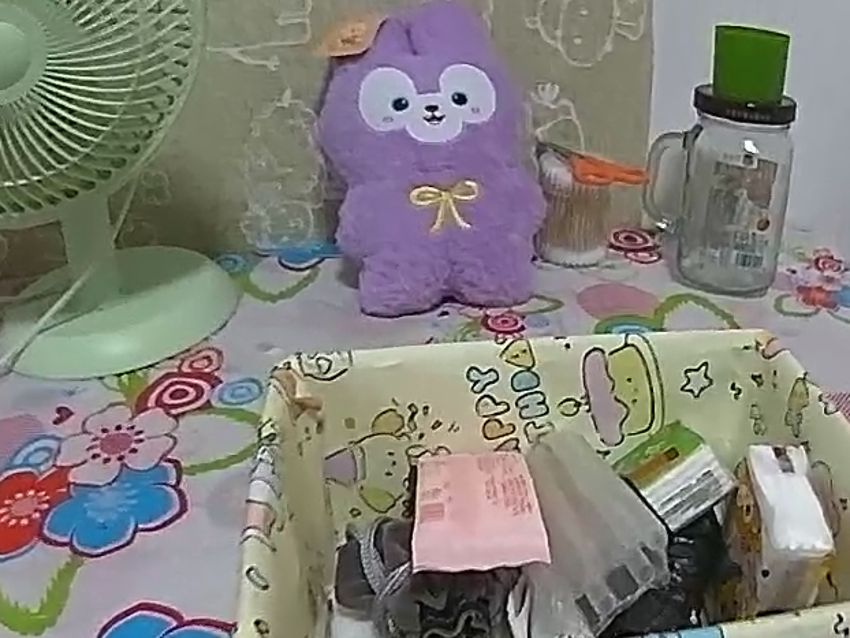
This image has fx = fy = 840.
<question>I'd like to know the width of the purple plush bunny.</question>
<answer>12.6 cm</answer>
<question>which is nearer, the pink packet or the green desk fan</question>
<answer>the pink packet</answer>
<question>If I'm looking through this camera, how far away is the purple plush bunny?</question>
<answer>51.9 cm</answer>
